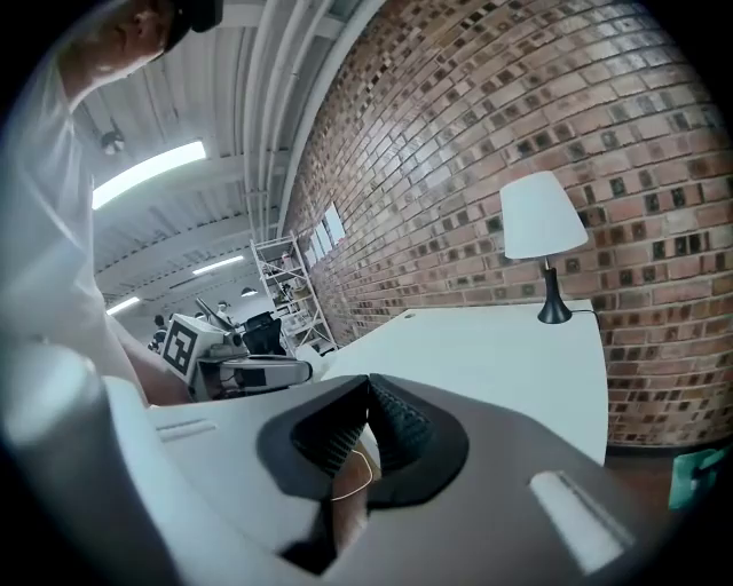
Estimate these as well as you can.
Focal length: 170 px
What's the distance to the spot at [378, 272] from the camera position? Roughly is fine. 43 inches.
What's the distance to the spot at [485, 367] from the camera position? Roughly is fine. 12 inches.
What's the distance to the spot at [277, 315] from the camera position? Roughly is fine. 83 inches.
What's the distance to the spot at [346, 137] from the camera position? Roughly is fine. 34 inches.
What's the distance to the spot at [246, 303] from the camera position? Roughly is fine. 154 inches.
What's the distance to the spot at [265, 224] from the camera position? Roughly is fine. 120 inches.
